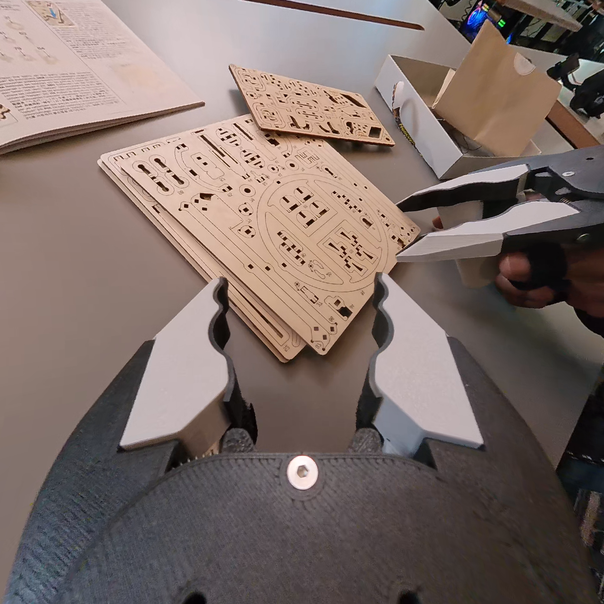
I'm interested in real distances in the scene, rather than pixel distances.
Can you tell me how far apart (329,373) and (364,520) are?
4.66 inches

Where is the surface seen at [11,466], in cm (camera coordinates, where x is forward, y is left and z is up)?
(10.3, 11.8, -6.7)

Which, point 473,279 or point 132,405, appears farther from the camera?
point 473,279

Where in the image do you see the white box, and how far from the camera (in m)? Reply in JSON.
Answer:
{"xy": [421, 127], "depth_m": 0.299}

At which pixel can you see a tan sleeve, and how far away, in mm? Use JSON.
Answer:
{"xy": [493, 88], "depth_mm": 314}

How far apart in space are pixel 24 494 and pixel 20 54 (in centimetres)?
27.2

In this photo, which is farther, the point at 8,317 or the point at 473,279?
the point at 473,279

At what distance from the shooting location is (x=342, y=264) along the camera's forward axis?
0.623 ft

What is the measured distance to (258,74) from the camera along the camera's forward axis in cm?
24.8

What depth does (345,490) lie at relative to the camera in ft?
0.16

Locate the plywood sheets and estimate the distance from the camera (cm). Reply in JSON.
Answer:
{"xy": [261, 225], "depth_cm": 17.9}

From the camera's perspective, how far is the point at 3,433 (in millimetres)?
105

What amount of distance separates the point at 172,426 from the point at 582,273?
25.7cm

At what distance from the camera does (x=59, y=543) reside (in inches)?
1.76

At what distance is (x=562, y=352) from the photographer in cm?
24.8

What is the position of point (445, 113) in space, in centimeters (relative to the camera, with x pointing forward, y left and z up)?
(32.0, -18.2, 23.9)

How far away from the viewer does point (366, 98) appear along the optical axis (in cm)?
31.9

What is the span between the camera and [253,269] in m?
0.16

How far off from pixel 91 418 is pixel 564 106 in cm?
104.7

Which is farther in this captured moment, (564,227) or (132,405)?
(564,227)
